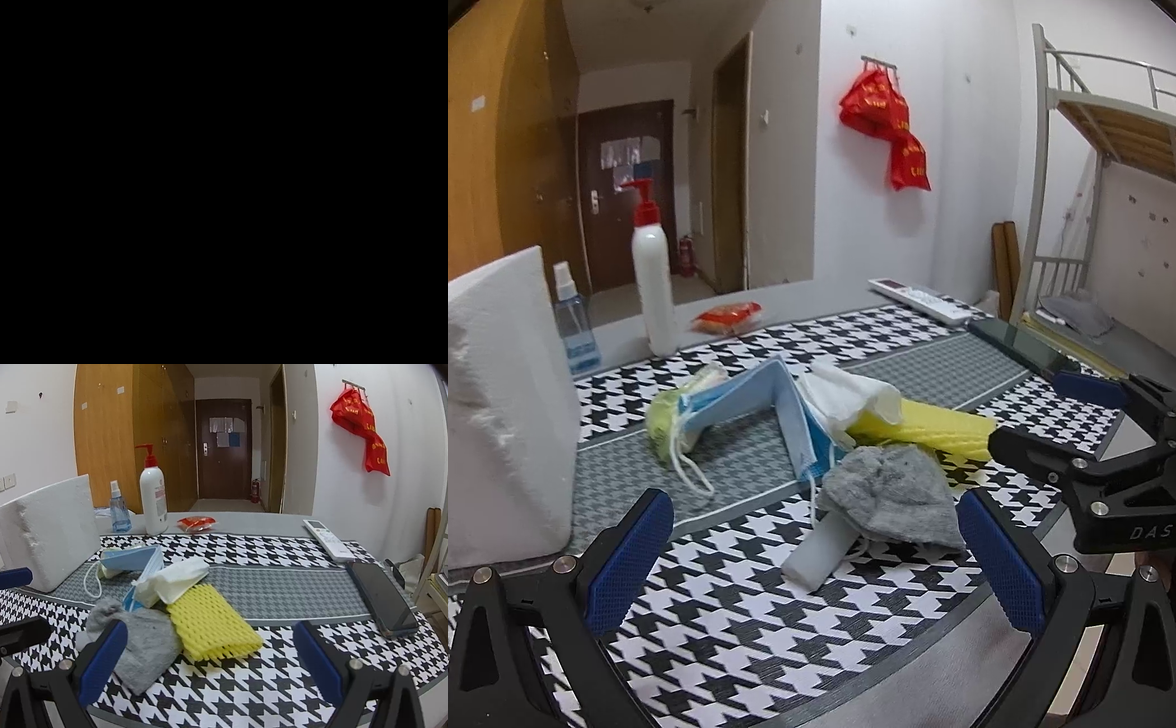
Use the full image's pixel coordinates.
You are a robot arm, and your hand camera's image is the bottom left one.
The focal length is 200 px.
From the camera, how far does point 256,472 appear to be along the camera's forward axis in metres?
3.677

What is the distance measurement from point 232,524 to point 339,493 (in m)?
1.126

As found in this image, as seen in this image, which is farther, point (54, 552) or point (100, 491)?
point (100, 491)

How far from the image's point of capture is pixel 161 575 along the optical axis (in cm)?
18.1

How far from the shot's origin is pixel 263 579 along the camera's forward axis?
0.916ft

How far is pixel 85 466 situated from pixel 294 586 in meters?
1.777

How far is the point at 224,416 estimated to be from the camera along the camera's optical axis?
126.88 inches

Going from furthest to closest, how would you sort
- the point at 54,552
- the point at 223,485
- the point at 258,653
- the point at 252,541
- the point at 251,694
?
the point at 223,485, the point at 252,541, the point at 54,552, the point at 258,653, the point at 251,694

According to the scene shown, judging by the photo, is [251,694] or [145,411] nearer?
[251,694]

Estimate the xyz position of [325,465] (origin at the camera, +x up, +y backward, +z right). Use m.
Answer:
(0.548, -1.142, 0.679)

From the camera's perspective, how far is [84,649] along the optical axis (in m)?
0.067

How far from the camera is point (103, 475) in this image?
134.2 cm

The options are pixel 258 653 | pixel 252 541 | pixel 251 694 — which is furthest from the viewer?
pixel 252 541

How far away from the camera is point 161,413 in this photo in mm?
1663

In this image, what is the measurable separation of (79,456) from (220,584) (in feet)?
5.757

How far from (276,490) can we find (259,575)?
2.671 m

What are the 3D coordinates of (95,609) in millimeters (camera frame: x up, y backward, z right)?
(-55, -147, -115)

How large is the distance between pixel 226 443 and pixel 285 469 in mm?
2012

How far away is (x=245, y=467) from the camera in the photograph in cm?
364.6

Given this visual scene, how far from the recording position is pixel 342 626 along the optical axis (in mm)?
192

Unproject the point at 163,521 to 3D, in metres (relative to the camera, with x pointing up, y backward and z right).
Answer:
(0.055, -0.433, -0.132)

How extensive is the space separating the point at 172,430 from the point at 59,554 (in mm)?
2311

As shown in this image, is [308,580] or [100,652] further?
[308,580]
